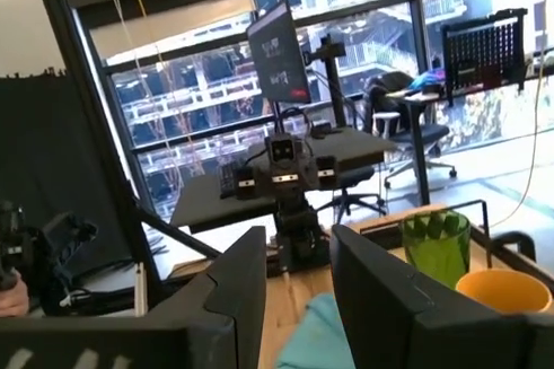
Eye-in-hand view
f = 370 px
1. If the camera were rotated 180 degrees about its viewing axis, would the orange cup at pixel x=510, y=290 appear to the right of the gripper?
No
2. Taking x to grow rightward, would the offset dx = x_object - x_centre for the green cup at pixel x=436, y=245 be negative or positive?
Positive
